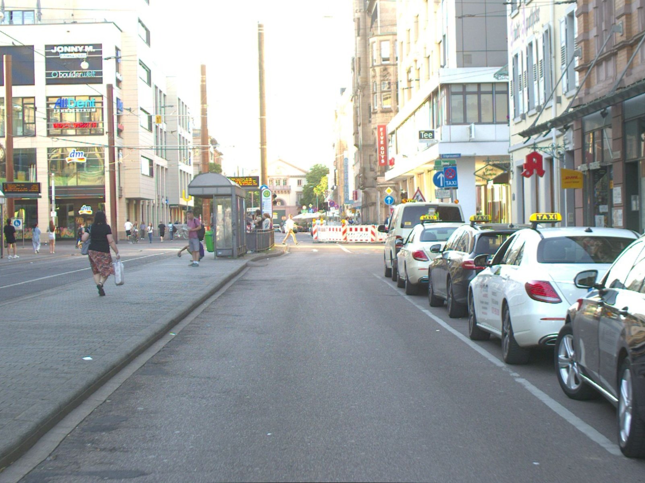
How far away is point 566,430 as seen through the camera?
10310 millimetres

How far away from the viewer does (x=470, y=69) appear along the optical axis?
61.1m

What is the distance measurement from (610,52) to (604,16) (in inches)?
46.0

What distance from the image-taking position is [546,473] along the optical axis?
28.1ft

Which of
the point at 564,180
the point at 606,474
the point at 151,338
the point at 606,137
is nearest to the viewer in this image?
the point at 606,474

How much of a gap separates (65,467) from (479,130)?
5337cm

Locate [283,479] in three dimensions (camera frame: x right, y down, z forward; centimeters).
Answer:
(-23, 141, 821)

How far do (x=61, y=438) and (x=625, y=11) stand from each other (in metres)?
24.6

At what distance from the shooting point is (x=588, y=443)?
9.69 metres

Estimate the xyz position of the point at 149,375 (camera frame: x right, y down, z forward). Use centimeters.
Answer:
(-172, 133, 1379)

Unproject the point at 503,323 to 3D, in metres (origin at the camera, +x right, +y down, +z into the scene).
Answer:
(2.04, 0.92, 15.59)

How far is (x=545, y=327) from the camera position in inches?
536

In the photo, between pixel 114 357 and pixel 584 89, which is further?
pixel 584 89

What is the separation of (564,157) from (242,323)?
1859cm

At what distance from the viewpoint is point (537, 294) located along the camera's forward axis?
46.0 ft

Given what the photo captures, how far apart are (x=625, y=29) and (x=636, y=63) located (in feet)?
7.84

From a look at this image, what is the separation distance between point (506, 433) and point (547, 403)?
1.69 metres

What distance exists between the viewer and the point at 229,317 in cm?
2224

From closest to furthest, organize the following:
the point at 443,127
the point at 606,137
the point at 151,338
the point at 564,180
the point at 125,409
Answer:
the point at 125,409 → the point at 151,338 → the point at 606,137 → the point at 564,180 → the point at 443,127

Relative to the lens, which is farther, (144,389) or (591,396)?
(144,389)

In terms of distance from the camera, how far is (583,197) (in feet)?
121

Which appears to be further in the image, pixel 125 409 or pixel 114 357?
pixel 114 357

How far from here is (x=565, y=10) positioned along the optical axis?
38372mm
